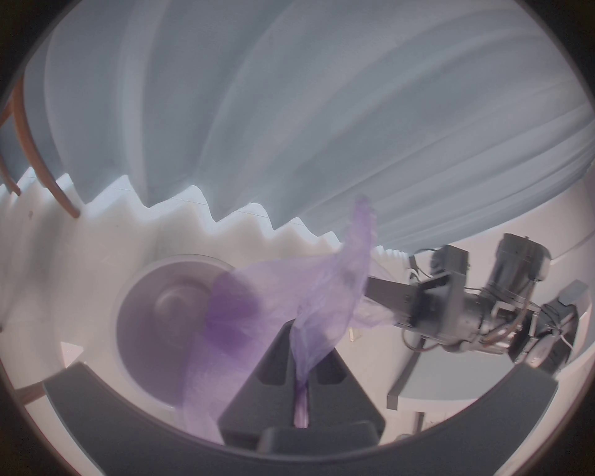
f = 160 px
Q: Estimate depth: the spot at pixel (x=178, y=265). Answer in centimetres.
A: 19.6
Q: How far does the spot at pixel (x=161, y=271) lie from the point of view of this shot, in centimetres?
A: 18.1
Q: How far from the spot at pixel (x=414, y=108) is the spot at pixel (x=161, y=271), in centimetres?
A: 52.3
Q: For this image, is the camera closer to the spot at pixel (x=414, y=108) or not, when compared with the spot at pixel (x=162, y=255)? Answer yes or no.
A: Yes
Q: If I drew a straight line from the spot at pixel (x=162, y=255) to the spot at pixel (x=178, y=265), how long would it be, in centimetres?
A: 30.7
